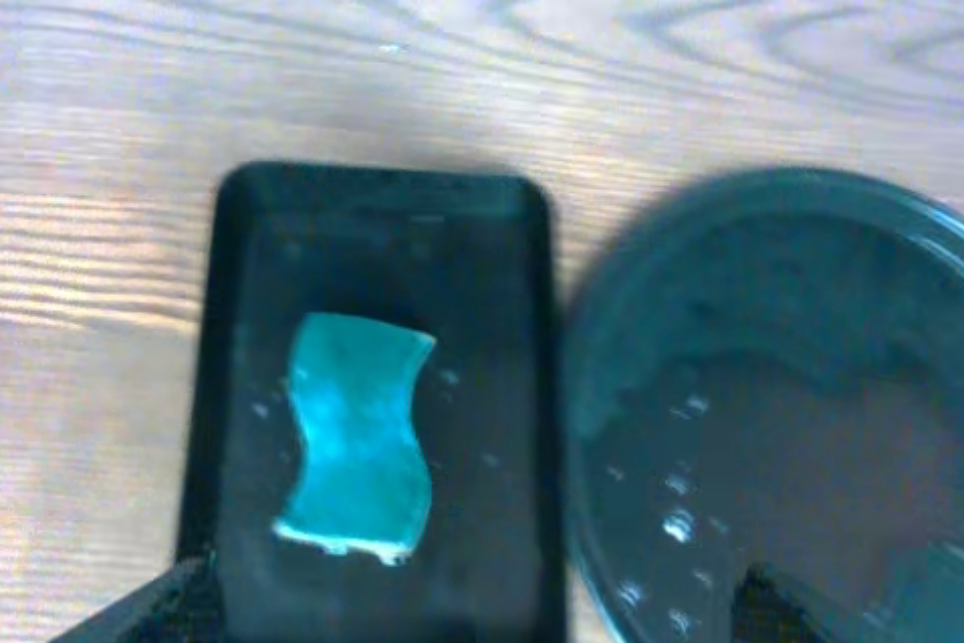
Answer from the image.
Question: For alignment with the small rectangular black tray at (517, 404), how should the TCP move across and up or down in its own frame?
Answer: 2 centimetres right, then 11 centimetres down

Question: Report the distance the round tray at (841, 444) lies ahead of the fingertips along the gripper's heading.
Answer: 26 centimetres

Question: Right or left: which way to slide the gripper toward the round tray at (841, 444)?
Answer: Right

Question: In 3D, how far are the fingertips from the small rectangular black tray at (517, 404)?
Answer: 28 centimetres

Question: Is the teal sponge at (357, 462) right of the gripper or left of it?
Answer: Left

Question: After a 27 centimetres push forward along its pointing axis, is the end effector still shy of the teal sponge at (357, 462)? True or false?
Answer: False

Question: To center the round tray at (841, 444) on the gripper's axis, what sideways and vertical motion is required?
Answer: 22 centimetres right, then 14 centimetres down

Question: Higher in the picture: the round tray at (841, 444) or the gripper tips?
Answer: The round tray at (841, 444)

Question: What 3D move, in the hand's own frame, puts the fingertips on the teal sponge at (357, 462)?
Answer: 6 centimetres left, then 12 centimetres down, then 20 centimetres forward

